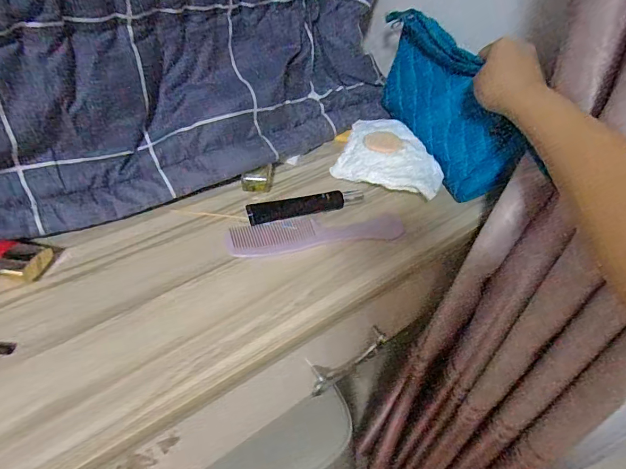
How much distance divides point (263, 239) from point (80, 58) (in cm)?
24.7

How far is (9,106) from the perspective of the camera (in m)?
0.361

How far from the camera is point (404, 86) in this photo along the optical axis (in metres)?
0.598

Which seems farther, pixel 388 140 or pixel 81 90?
pixel 388 140

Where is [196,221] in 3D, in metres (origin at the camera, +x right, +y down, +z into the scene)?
(-0.136, -0.015, 0.476)

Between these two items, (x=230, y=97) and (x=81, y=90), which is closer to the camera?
(x=81, y=90)

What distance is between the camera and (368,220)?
1.650 ft

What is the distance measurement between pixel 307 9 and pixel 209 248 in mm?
371

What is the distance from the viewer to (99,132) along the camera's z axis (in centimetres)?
43.2

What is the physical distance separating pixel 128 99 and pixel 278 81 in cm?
21.7

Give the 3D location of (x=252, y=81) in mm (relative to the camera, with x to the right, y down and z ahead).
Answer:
(-81, -206, 547)

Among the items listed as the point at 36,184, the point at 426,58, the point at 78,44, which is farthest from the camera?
the point at 426,58

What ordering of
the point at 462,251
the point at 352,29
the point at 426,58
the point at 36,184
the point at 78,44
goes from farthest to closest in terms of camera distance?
the point at 352,29 > the point at 426,58 > the point at 462,251 > the point at 36,184 > the point at 78,44

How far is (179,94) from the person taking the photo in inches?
18.74

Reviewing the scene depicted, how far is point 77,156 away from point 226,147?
163 millimetres

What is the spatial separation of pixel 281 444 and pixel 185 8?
60.4 centimetres

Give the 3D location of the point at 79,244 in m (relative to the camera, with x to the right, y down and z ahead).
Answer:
(-0.248, 0.010, 0.433)

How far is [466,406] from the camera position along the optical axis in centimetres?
59.4

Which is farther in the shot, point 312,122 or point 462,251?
point 312,122

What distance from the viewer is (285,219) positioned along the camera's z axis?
1.582ft

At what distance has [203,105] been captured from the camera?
1.654ft

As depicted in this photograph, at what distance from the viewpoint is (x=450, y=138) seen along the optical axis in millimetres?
533

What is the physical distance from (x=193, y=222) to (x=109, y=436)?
0.797 ft
